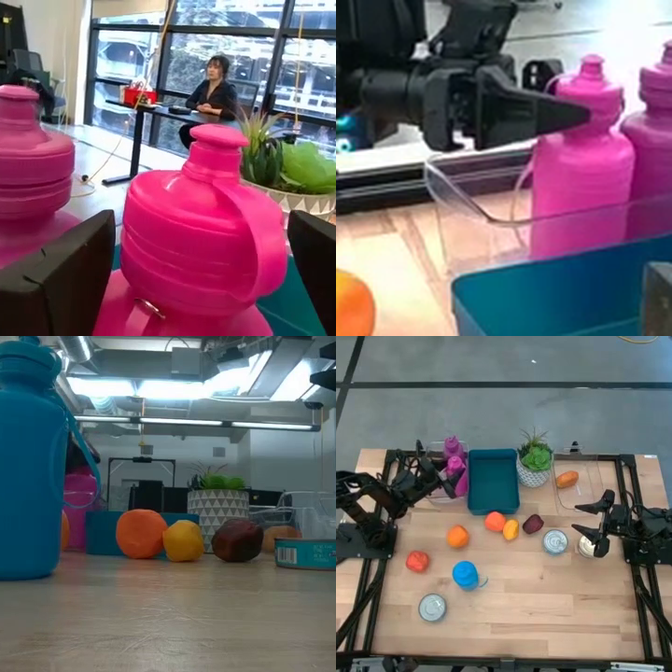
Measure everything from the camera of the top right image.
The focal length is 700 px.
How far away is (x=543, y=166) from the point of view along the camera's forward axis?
53.8 centimetres

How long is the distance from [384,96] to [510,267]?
0.597 feet

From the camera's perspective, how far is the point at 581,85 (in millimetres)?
525

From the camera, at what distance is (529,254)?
530mm

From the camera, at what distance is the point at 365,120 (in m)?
0.61

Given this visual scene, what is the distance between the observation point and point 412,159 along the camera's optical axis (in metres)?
0.86

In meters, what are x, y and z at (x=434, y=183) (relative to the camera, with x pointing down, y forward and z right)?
(0.012, 0.580, -0.059)

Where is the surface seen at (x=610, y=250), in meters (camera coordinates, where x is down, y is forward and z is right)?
(0.061, 0.542, 0.077)

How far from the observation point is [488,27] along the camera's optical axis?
56.0cm

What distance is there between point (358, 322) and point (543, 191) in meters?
0.17

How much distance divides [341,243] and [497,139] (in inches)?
9.22

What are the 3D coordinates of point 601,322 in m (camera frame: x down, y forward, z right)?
(0.118, 0.556, 0.073)

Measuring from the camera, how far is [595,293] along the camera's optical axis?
1.793 feet

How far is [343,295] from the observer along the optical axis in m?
0.48

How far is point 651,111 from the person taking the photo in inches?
22.49

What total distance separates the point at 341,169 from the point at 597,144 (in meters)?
0.38
